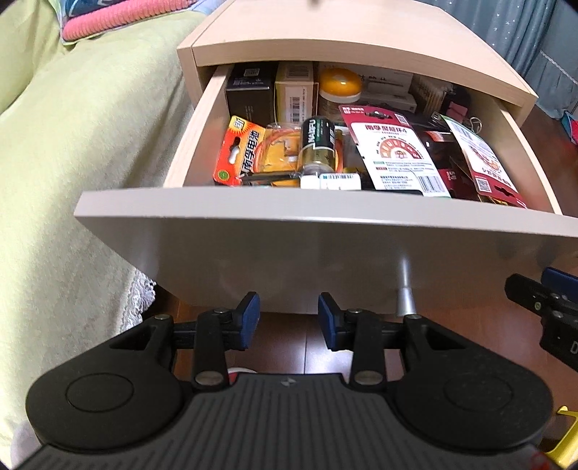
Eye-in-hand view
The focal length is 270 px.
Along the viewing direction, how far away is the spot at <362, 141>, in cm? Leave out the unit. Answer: 19.8
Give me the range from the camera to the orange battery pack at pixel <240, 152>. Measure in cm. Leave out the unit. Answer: 23.2
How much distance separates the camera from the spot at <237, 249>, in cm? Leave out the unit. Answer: 11.9
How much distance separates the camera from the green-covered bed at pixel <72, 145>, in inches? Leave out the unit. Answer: 9.9
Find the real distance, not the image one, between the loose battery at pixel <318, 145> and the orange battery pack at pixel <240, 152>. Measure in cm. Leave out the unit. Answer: 7.2
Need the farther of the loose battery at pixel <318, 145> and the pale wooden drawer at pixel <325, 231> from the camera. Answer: loose battery
